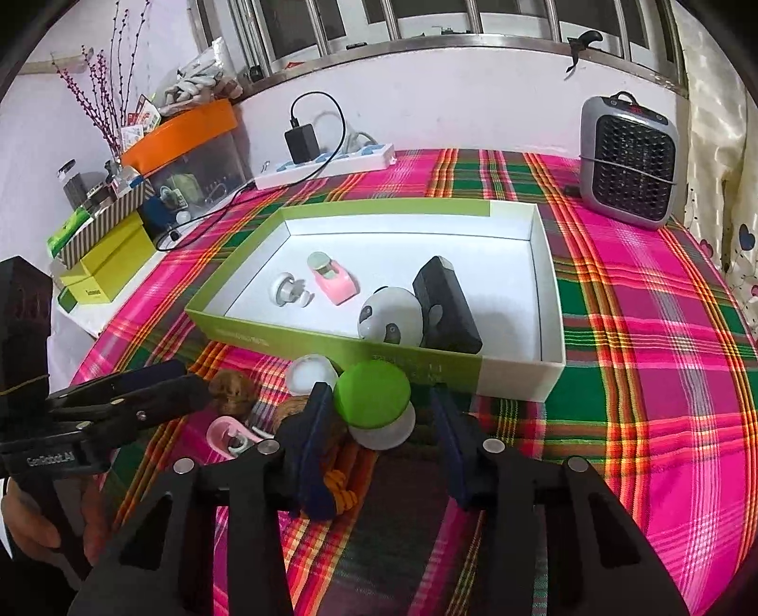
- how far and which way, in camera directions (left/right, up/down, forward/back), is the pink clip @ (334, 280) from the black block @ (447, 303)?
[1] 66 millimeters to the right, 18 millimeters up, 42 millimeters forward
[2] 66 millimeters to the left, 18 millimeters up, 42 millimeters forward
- [2] 66 millimeters to the left, 18 millimeters up, 42 millimeters forward
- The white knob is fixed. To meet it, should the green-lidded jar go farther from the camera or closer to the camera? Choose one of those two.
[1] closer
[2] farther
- [2] farther
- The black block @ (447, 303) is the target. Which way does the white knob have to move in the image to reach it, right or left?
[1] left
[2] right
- [2] right
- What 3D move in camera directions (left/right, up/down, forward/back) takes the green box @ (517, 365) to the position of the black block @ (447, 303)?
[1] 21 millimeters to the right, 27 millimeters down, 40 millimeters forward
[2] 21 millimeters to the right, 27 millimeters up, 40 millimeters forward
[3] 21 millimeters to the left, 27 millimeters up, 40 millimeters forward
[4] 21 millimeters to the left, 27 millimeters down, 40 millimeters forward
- [3] 21 millimeters to the left, 27 millimeters up, 40 millimeters forward
